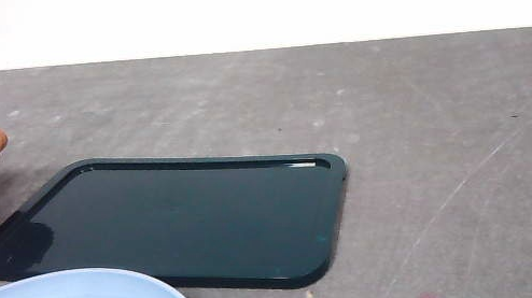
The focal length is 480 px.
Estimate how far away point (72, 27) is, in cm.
75.7
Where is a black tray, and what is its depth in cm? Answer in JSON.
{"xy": [251, 222], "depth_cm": 35.7}
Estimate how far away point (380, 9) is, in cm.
67.9
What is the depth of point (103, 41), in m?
0.763
